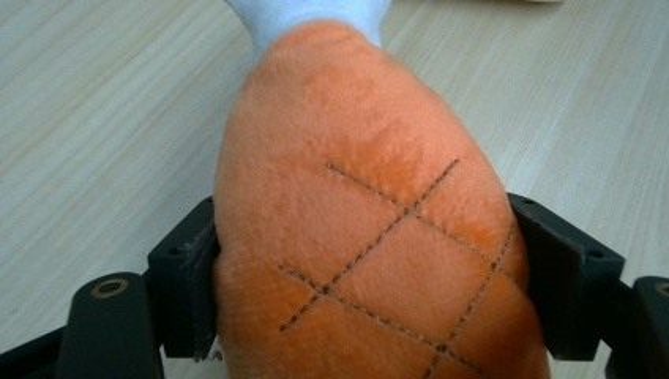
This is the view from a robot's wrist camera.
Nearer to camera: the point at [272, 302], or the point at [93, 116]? point at [272, 302]
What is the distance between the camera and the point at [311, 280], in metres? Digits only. 0.064
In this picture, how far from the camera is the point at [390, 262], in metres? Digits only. 0.065
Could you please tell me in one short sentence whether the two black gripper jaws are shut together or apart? The two jaws are apart.
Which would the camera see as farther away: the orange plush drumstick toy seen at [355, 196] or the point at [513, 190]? point at [513, 190]
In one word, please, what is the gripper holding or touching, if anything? toy
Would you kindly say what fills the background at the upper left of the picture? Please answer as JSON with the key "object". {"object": "pale wood-grain surface"}
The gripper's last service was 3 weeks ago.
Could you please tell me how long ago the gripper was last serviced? 3 weeks ago
